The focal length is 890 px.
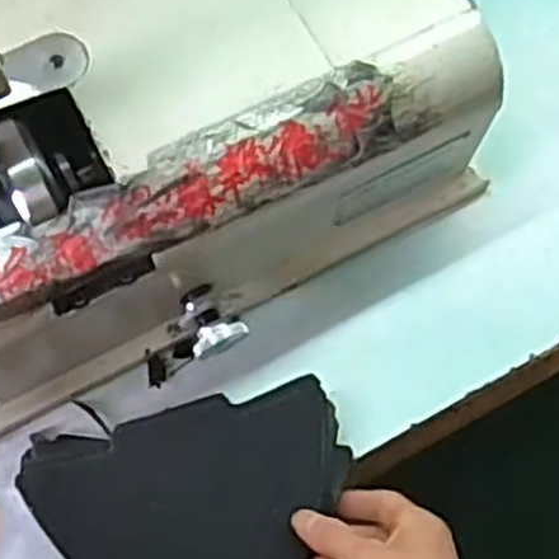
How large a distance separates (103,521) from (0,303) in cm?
15.9

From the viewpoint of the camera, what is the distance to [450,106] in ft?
1.646

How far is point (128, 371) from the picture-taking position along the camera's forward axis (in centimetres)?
57.0

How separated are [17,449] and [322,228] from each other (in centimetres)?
23.7

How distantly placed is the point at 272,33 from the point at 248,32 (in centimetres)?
1.3

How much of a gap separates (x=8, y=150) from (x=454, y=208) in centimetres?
30.6

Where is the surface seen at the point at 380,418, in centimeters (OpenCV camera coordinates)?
(6.3, 8.8, 57.3)

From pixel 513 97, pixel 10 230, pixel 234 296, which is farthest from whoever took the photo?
pixel 513 97

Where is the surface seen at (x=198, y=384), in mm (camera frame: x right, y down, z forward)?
(-52, 68, 570)

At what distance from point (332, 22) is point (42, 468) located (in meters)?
0.307

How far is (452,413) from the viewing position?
584mm

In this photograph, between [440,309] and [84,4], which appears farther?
[440,309]

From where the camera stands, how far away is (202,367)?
57.4cm

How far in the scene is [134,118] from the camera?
47.1cm

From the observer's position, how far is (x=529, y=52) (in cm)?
66.7

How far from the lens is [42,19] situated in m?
0.483

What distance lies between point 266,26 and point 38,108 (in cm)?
13.4

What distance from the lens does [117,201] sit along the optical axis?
456 mm

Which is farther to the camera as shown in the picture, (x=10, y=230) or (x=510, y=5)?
(x=510, y=5)

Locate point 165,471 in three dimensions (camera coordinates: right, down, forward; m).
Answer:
(-0.069, 0.116, 0.530)

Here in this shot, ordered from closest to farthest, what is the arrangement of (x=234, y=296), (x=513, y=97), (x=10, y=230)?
(x=10, y=230)
(x=234, y=296)
(x=513, y=97)

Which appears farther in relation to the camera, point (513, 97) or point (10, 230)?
point (513, 97)

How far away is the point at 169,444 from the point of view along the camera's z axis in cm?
53.2
